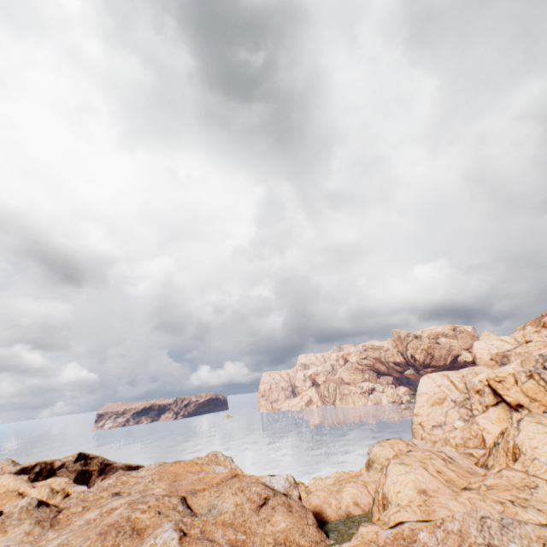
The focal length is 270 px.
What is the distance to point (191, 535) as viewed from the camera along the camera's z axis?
23.5m

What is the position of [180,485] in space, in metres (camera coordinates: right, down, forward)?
(-12.57, 28.67, 37.06)

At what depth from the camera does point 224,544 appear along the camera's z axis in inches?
893

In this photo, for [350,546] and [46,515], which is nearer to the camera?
[350,546]

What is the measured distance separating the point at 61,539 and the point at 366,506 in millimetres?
34231

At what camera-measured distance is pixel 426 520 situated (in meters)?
17.4

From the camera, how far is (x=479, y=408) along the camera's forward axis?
2749 inches

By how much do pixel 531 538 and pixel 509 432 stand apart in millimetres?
23460

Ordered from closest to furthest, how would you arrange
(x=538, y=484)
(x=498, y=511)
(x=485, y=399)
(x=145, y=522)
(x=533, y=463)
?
(x=498, y=511) < (x=538, y=484) < (x=145, y=522) < (x=533, y=463) < (x=485, y=399)

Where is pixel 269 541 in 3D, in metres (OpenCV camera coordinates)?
(-0.35, 24.58, 25.09)

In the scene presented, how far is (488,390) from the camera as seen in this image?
69500 mm

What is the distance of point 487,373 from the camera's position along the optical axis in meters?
75.9

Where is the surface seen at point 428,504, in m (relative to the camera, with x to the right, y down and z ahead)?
(12.19, 18.16, 21.48)

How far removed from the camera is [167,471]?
40.9 m

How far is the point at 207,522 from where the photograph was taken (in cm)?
2525

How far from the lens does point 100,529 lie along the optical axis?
25094mm

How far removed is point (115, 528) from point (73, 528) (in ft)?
31.3

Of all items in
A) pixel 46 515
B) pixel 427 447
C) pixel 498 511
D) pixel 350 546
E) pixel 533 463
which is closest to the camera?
pixel 350 546

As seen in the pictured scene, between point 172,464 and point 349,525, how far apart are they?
27679 mm

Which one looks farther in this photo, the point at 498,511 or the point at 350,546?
the point at 498,511

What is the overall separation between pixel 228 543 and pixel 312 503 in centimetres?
1978

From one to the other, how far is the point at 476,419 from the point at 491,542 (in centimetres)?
6807

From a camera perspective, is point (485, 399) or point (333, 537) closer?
point (333, 537)
